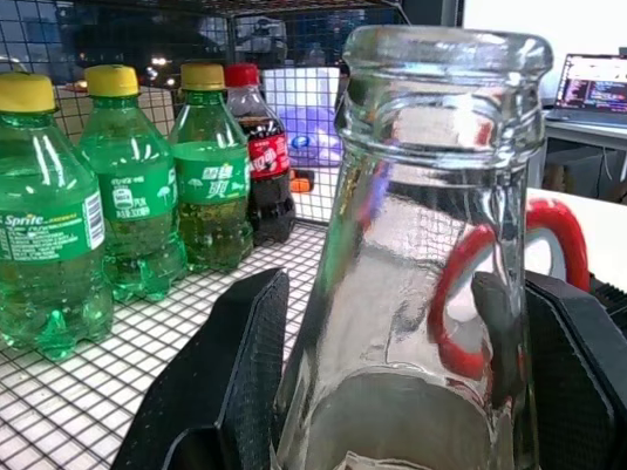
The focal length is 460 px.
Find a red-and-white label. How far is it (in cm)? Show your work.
Position in the image: (270, 155)
Opposite edges: (265, 139), (271, 175)
Apparent span = √((271 - 265)² + (175 - 139)²) = 36 px
Real span ≈ 3.1 cm
Depth = focal length · real span / apparent span = 460 · 3.1 / 36 = 39.6 cm
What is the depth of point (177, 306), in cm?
33.8
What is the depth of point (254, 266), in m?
0.407
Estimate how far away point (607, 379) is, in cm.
6.3
